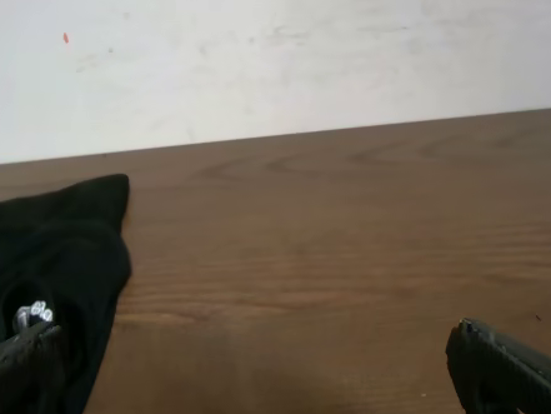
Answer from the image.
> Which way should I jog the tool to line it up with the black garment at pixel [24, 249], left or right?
Left
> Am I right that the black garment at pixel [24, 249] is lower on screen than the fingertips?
No
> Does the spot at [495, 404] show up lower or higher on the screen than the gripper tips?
Lower
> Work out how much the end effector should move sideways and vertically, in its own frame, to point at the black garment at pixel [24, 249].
213 mm left and 130 mm down
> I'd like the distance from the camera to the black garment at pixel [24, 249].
Approx. 365 mm
